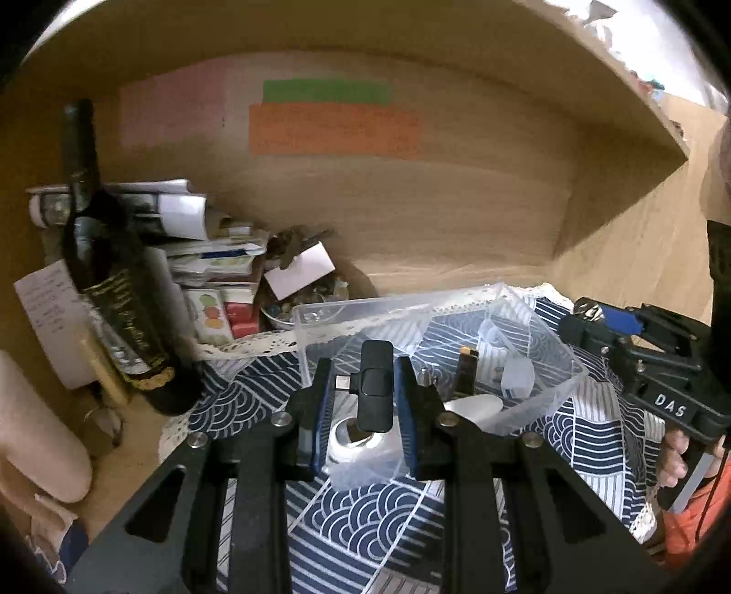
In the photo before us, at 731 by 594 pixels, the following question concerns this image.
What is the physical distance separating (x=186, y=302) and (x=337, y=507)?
22.3 centimetres

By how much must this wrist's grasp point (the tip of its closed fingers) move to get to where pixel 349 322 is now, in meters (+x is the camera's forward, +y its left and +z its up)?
(0.180, 0.018, 0.005)

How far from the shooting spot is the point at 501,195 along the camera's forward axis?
0.368 metres

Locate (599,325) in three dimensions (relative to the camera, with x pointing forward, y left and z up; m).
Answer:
(0.132, -0.148, -0.019)

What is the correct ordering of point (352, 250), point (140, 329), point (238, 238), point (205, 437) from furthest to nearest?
point (352, 250) → point (238, 238) → point (140, 329) → point (205, 437)

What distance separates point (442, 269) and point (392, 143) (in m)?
0.206

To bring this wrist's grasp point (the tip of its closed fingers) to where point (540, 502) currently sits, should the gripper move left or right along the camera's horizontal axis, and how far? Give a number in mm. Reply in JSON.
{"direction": "right", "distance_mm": 41}

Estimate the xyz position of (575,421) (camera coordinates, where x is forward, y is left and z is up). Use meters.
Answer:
(0.235, -0.244, -0.146)

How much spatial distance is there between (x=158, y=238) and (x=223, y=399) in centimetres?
16.6

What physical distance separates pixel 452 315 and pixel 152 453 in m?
0.398

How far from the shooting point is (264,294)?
29.8 cm

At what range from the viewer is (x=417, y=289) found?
43.4cm

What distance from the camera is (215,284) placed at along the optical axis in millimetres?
234

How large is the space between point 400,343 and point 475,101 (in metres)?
0.328

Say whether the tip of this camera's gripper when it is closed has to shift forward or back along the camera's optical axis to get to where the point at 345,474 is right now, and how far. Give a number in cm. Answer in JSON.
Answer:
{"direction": "forward", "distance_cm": 2.3}

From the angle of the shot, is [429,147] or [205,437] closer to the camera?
[205,437]

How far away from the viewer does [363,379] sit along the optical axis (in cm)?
12.7

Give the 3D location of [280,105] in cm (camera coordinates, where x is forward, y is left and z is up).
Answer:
(24.8, 9.4, 20.9)

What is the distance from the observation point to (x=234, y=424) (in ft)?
0.713

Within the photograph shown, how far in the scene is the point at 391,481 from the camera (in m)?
0.192

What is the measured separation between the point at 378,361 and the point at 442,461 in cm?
7.4

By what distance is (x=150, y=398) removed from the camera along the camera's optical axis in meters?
0.196

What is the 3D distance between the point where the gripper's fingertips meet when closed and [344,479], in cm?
9.4

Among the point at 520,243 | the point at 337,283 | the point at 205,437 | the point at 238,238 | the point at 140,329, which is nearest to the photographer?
the point at 205,437

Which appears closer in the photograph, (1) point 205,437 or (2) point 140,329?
(1) point 205,437

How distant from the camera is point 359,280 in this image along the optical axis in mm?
401

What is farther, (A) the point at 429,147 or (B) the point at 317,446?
(A) the point at 429,147
